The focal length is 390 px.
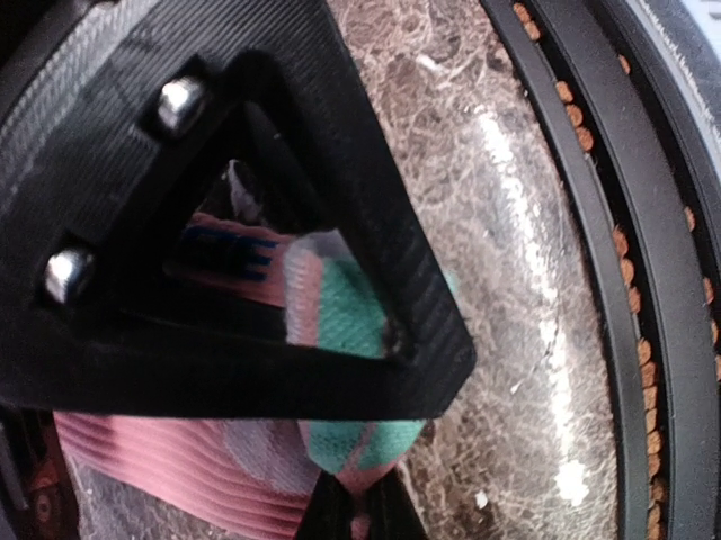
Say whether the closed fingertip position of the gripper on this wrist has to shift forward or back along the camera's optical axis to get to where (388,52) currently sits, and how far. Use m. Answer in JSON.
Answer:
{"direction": "forward", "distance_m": 0.023}

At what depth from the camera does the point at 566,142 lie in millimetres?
98

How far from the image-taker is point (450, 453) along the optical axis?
9.6cm

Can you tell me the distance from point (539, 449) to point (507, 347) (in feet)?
0.10

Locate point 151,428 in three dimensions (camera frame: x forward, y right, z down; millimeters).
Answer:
(107, -65, 51)

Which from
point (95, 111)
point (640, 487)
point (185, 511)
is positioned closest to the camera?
point (95, 111)

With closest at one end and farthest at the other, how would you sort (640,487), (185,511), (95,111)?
(95,111) → (640,487) → (185,511)

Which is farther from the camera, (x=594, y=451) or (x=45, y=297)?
(x=594, y=451)

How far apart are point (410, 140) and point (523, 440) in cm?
9.1

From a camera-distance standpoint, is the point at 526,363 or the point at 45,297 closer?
the point at 45,297

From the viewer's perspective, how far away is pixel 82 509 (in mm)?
123

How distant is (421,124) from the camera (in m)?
0.11

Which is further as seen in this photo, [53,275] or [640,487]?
[640,487]

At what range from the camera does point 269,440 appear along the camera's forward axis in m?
0.09

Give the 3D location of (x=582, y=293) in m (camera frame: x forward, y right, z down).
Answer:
(0.093, 0.063, 0.006)

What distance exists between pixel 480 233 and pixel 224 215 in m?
0.08

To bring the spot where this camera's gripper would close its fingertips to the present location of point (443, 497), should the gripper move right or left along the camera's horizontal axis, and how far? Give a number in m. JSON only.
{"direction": "right", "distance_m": 0.024}

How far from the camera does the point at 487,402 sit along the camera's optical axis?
9.6cm

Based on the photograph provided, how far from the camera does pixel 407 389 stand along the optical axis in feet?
0.20

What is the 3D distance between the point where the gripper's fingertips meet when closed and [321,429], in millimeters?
27

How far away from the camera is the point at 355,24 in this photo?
11.8 cm

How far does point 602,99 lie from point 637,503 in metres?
0.13

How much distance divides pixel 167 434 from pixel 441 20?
0.16 m

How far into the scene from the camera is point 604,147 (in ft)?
0.32

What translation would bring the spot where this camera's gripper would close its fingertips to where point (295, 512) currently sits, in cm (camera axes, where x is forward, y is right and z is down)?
(0.7, -1.8, 1.8)

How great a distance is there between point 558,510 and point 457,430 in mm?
42

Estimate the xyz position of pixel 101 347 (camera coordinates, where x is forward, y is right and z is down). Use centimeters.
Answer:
(4.1, -3.1, 0.9)
